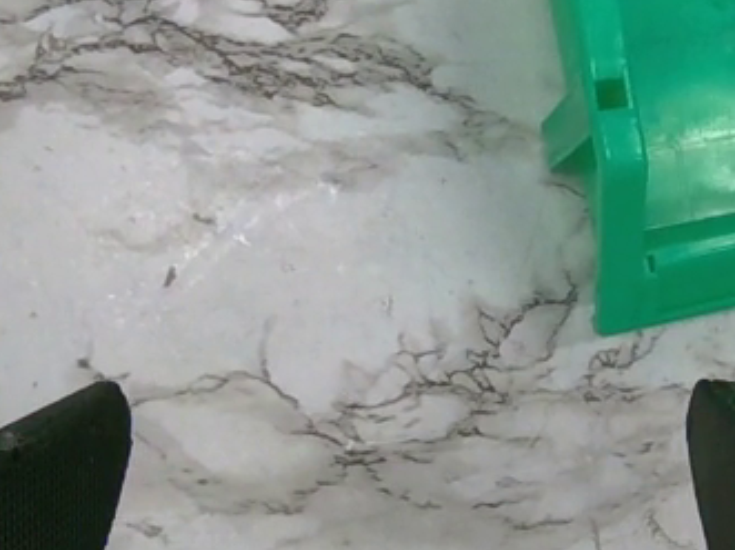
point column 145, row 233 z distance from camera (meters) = 0.292
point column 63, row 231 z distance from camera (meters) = 0.293
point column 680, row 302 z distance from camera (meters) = 0.250
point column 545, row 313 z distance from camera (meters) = 0.285
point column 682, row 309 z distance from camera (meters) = 0.252
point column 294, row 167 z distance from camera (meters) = 0.290
